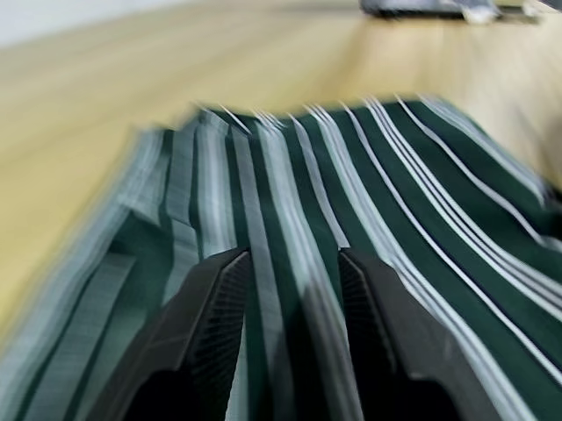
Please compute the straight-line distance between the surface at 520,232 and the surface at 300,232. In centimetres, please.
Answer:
around 10.8 centimeters
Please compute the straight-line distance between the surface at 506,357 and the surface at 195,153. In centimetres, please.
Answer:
around 19.7 centimeters
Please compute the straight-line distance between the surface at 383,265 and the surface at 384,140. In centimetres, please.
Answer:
around 13.8 centimeters
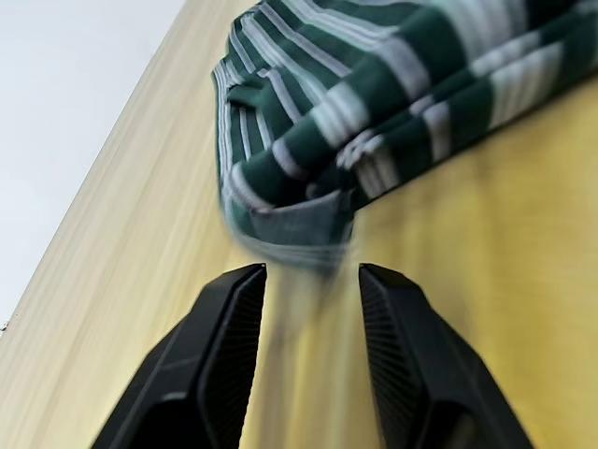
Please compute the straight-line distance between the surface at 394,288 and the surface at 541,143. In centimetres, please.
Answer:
around 8.0 centimeters
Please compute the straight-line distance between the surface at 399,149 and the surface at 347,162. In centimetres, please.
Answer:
around 1.9 centimeters
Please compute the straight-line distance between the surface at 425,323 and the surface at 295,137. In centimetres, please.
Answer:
around 8.1 centimeters
